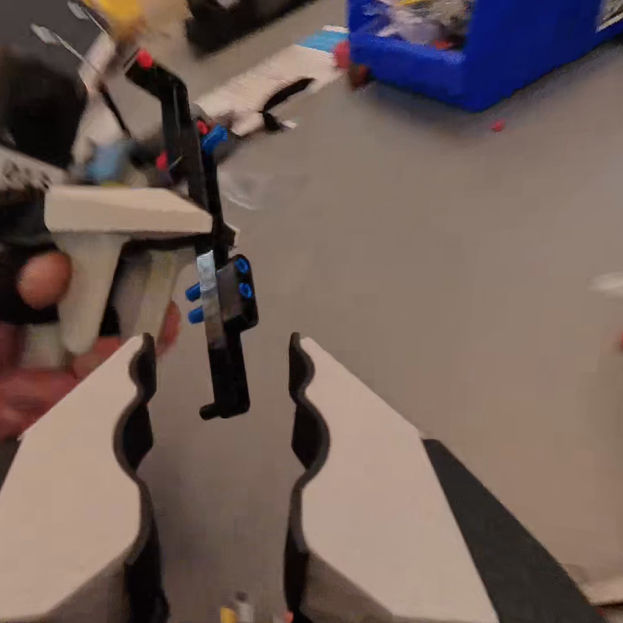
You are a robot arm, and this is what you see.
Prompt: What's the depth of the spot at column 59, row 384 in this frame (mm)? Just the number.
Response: 196

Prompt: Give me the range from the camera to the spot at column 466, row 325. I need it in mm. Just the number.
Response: 314

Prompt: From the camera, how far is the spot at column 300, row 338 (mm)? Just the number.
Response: 132

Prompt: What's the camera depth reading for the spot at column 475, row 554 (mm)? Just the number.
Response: 72

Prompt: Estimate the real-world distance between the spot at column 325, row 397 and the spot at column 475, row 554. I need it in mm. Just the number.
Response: 43

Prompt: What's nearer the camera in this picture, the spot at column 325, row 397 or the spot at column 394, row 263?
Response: spot at column 325, row 397

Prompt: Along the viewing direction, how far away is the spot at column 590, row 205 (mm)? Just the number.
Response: 365

